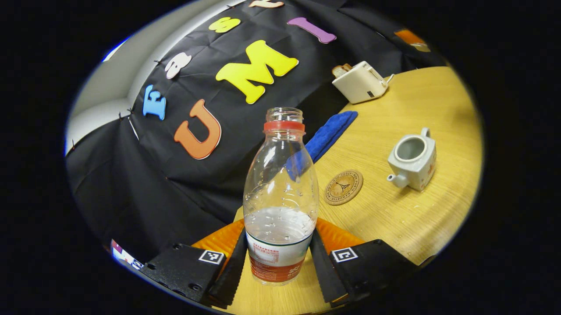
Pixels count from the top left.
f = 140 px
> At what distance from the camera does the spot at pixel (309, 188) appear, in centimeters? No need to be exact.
The depth is 9 centimeters.
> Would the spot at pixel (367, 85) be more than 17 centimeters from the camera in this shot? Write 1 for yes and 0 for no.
1
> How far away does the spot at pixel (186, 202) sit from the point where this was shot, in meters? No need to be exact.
Estimated at 0.59 meters.
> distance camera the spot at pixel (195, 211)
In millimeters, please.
Somewhere near 595 millimeters.
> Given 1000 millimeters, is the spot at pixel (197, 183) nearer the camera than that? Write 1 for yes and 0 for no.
1
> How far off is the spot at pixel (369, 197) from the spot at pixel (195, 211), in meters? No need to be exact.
I get 0.76 meters.
